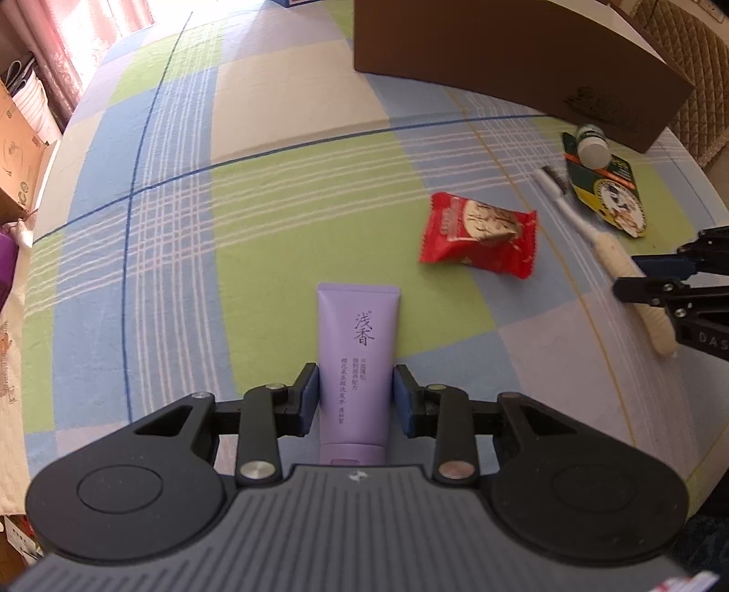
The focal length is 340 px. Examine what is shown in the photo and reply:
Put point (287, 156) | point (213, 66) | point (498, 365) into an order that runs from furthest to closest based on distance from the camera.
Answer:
point (213, 66) → point (287, 156) → point (498, 365)

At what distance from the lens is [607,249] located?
0.196 m

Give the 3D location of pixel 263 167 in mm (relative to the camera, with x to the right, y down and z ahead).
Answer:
(-69, -91, 233)

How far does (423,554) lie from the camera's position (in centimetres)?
3.9

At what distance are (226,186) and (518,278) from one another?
0.687 feet

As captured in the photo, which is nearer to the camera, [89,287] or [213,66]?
[89,287]

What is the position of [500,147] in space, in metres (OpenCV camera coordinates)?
(0.120, -0.119, 0.248)

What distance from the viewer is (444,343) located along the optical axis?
7.10 inches

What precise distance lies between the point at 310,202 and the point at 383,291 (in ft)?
0.285

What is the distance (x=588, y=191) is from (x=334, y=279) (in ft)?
0.736

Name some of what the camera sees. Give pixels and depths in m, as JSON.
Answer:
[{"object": "brown box", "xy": [515, 59], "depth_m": 0.227}, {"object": "purple tube", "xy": [356, 364], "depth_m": 0.147}, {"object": "red snack packet", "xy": [479, 239], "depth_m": 0.179}]

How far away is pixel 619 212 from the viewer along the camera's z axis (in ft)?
0.721

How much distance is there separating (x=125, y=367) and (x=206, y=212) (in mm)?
118

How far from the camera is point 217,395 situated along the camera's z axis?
0.547 feet

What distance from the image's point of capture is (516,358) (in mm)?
176

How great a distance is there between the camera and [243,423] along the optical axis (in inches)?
3.11

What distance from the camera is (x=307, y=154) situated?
9.38 inches

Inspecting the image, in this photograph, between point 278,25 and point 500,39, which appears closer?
point 500,39
